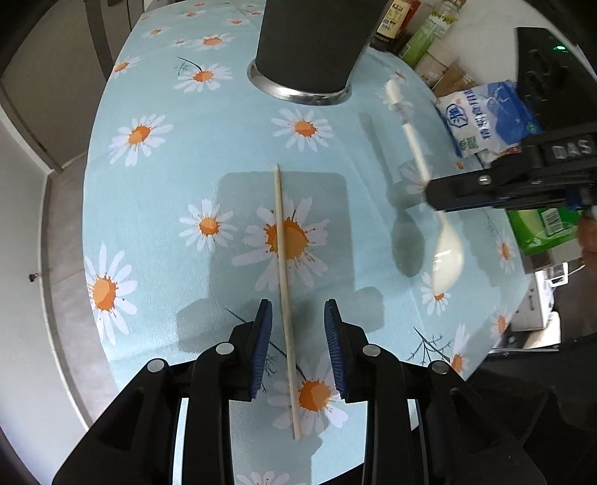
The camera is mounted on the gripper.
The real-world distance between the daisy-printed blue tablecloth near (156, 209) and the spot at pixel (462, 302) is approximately 266 mm.
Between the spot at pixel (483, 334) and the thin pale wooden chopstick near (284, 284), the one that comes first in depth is the thin pale wooden chopstick near (284, 284).
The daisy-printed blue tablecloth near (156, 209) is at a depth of 136 mm.
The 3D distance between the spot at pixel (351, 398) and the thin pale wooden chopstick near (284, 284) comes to 86 mm.
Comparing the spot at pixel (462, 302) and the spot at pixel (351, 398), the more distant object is the spot at pixel (462, 302).
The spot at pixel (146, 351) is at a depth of 111 mm.
